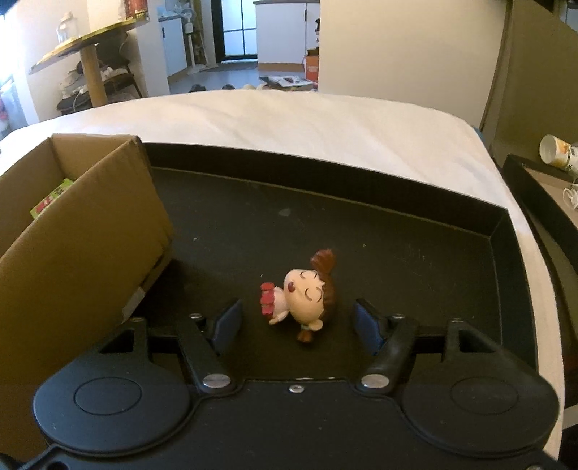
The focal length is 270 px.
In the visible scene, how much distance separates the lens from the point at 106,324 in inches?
4.46

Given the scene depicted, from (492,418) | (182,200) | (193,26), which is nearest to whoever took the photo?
(492,418)

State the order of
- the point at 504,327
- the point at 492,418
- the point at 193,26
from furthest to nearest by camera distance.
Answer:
the point at 193,26
the point at 504,327
the point at 492,418

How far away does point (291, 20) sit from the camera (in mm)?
1795

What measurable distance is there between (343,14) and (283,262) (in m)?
1.31

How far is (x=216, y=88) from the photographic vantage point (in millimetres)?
1850

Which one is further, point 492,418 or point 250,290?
point 250,290

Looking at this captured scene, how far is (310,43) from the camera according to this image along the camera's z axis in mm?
1939

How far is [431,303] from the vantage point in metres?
0.16

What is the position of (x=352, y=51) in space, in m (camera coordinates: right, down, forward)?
(0.261, -0.896, 1.051)

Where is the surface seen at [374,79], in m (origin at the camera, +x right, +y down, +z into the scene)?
(0.379, -0.784, 1.131)

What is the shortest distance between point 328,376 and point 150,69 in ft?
6.24

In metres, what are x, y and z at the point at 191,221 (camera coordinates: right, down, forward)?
(-0.089, -0.014, 0.214)

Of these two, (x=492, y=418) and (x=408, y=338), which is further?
(x=408, y=338)

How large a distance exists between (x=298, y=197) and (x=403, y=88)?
1.25 metres

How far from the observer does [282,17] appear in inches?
70.44

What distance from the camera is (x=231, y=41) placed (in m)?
2.42

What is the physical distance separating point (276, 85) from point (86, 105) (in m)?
1.06

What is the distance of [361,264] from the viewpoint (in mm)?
182

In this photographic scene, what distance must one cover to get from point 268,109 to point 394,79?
1.07 meters

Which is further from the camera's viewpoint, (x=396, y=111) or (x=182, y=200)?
(x=396, y=111)

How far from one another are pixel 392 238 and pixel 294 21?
2488mm

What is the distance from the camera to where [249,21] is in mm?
2194
